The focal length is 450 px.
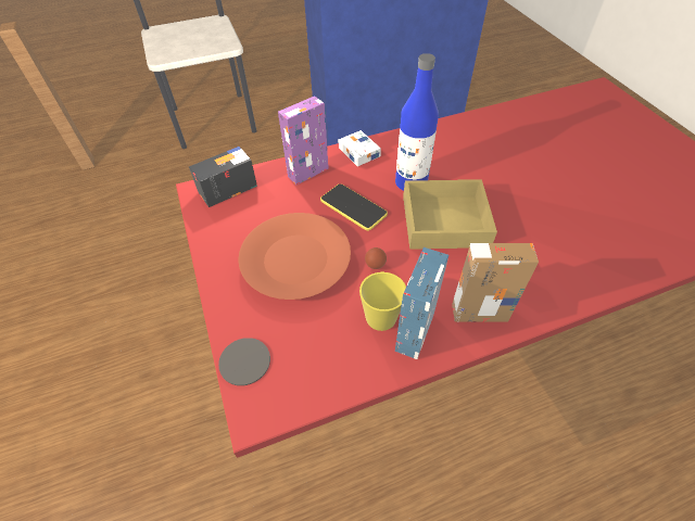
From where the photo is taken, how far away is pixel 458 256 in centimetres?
92.3

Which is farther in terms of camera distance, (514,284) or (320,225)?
(320,225)

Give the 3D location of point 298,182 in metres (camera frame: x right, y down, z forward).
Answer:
(-0.116, -0.183, 1.062)

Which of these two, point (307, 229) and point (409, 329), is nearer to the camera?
point (409, 329)

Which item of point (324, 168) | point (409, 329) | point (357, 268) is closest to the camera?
point (409, 329)

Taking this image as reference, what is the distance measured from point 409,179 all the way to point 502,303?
1.215 feet

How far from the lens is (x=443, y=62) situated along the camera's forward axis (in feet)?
6.589

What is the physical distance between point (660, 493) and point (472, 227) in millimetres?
1075

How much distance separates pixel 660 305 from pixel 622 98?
2.963 ft

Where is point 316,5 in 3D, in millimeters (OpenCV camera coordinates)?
(-115, -948, 1680)

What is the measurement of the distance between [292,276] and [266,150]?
1635 mm

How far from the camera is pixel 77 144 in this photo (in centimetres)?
219.0

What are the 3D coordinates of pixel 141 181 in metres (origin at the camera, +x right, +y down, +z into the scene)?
(-1.020, -0.390, 2.237)

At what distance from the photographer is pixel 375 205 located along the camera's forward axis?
1.006 metres

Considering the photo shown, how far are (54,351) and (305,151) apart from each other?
1.314 meters

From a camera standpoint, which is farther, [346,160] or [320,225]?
[346,160]

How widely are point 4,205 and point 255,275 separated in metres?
1.943

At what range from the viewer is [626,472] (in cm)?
137.6

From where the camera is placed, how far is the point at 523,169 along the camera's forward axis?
42.75 inches

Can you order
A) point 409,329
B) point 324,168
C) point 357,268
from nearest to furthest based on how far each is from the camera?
point 409,329 → point 357,268 → point 324,168

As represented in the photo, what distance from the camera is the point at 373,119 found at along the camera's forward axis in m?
2.102

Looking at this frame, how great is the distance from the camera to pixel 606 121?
1.203 m

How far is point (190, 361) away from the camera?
1627mm
